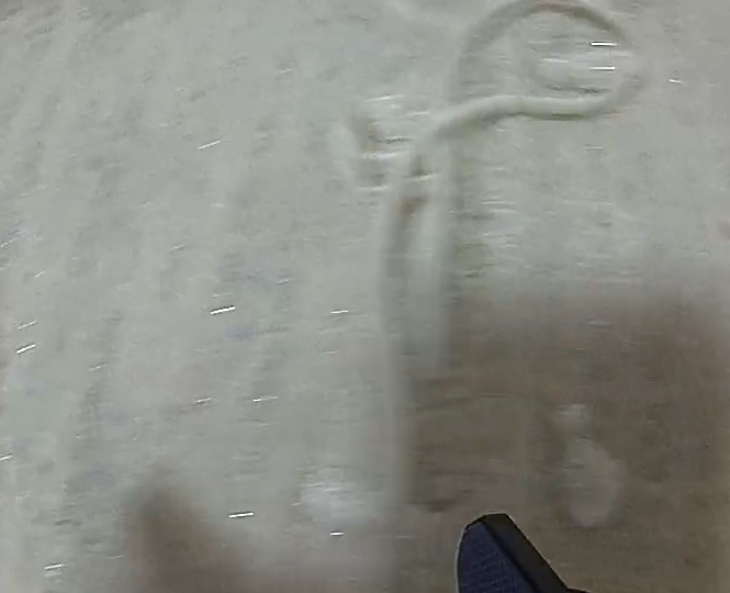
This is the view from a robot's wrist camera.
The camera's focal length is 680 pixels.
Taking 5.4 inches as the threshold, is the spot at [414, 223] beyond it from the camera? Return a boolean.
True
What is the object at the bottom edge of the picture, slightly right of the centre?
A dark gripper fingertip
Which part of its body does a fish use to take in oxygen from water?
A fish uses its gills to take in oxygen from water.
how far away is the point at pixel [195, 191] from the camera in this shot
About 7.4 inches from the camera.
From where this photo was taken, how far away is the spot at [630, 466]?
It's roughly 6.5 inches from the lens.
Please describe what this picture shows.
The picture is a blurred view of a pale, light-streaked surface with a looped, whitish cord-like object lying on it, shadows toward the bottom, and part of a dark textured object at the lower edge.
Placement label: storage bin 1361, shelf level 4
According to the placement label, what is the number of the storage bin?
1361
